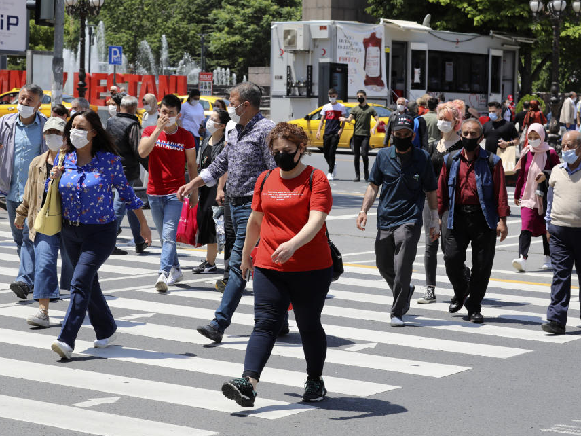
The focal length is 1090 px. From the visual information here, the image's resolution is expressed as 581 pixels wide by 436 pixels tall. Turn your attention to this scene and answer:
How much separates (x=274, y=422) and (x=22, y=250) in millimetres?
4903

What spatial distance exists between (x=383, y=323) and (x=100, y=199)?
2.97 metres

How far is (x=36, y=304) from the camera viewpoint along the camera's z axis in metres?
10.2

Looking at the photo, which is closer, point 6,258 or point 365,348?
point 365,348

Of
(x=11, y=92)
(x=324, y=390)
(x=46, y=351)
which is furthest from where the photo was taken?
(x=11, y=92)

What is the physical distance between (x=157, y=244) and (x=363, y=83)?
911 inches

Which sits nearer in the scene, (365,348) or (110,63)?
(365,348)

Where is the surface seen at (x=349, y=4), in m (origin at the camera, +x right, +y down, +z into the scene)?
(2.95, -10.60, 54.02)

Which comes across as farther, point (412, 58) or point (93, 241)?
point (412, 58)

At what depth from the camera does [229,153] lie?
896 centimetres

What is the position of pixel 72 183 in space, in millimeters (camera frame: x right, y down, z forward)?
(-1584, -249, 7918)

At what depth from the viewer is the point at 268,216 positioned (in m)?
6.60

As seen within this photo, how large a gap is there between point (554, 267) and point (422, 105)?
9430 mm

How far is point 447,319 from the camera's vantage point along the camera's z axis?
9925mm

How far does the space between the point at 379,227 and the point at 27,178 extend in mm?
3319

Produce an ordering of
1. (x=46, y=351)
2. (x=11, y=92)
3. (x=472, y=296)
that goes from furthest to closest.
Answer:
(x=11, y=92)
(x=472, y=296)
(x=46, y=351)

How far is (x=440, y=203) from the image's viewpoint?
1018 centimetres

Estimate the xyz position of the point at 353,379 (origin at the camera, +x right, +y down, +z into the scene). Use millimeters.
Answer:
(432, 1101, 7422)

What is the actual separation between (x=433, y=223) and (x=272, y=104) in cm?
2837

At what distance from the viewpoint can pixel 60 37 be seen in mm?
17333

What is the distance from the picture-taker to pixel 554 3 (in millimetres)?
31170

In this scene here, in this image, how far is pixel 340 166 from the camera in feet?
94.4

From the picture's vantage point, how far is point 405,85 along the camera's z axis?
126ft
